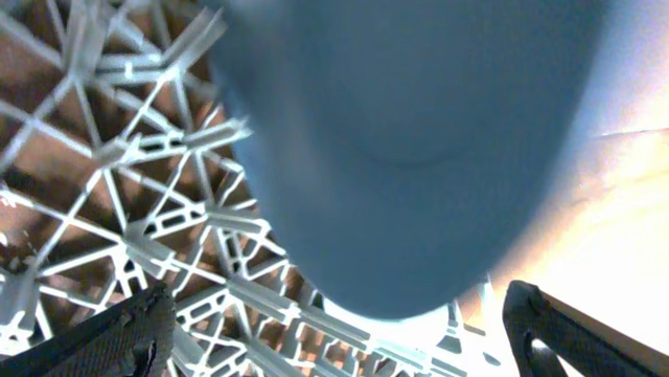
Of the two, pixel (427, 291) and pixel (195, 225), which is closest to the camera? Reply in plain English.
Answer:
The nearer one is pixel (427, 291).
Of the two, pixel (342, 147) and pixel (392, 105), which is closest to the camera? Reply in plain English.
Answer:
The nearer one is pixel (392, 105).
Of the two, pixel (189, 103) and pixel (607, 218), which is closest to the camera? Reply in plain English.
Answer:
The nearer one is pixel (189, 103).
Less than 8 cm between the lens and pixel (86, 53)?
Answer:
No
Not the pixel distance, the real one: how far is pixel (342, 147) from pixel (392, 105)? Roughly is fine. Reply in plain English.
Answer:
Somewhere around 4 cm.
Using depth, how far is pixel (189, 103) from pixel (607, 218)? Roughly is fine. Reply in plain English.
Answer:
About 44 cm, straight-line.
